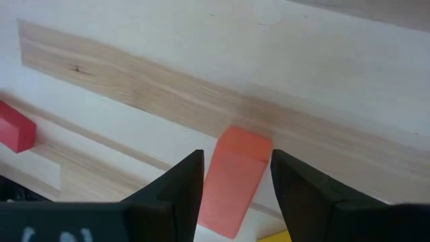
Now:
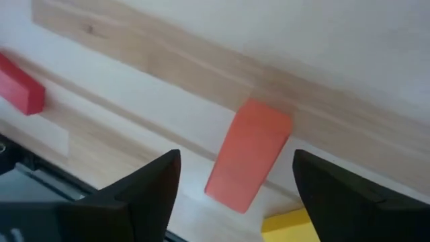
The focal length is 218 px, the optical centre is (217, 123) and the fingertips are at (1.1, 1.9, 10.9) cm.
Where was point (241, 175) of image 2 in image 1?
[227, 201]
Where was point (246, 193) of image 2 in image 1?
[234, 218]
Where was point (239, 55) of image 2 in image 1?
[218, 87]
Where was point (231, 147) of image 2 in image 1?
[215, 175]
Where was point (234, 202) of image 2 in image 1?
[223, 228]
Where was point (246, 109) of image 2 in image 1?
[228, 136]
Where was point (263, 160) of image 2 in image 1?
[247, 184]
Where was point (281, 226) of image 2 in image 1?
out of view
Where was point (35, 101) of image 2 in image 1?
[26, 138]
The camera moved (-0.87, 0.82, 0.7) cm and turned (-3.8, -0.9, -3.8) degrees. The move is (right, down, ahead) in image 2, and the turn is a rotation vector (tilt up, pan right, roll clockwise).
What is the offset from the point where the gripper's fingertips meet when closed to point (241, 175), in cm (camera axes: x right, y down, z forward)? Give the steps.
In image 1: (227, 201)
Lens distortion: small
With the camera's turn undone = (227, 201) rotated by (3.8, 0.9, 3.8) degrees = (226, 186)
Parallax in x = 226 − 241 = -15 px
Pixels from centre = 226 − 217 = 9 px
Depth = (focal length × move right − pixels from centre × move ahead) / parallax = (218 × (-0.87) − 9 × 0.7) / (-15) = (-189.66 − 6.3) / (-15) = -195.96 / (-15) = 13.1 cm
Right of the camera = (x − centre x) × depth / focal length = (241 − 217) × 13.1 / 218 = 1.4 cm
Down from the camera = (y − centre y) × depth / focal length = (175 − 123) × 13.1 / 218 = 3.1 cm
From the fingertips = (right, down, depth) − fingertips = (1.4, 3.1, 13.1) − (1.1, 1.9, 10.9) = (0.3, 1.2, 2.2) cm
Would the fingertips close on that exact spot? no
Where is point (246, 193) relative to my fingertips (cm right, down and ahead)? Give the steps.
In image 1: (234, 218)
Lens distortion: small
With the camera's turn undone = (234, 218) rotated by (3.8, 0.9, 3.8) degrees = (231, 202)
Parallax in x = 231 − 246 = -15 px
Pixels from centre = 231 − 217 = 14 px
Depth = (focal length × move right − pixels from centre × move ahead) / parallax = (218 × (-0.87) − 14 × 0.7) / (-15) = (-189.66 − 9.8) / (-15) = -199.46 / (-15) = 13.3 cm
Right of the camera = (x − centre x) × depth / focal length = (246 − 217) × 13.3 / 218 = 1.8 cm
Down from the camera = (y − centre y) × depth / focal length = (193 − 123) × 13.3 / 218 = 4.3 cm
From the fingertips = (right, down, depth) − fingertips = (1.8, 4.3, 13.3) − (1.1, 1.9, 10.9) = (0.7, 2.4, 2.4) cm
Would the fingertips close on that exact spot? no
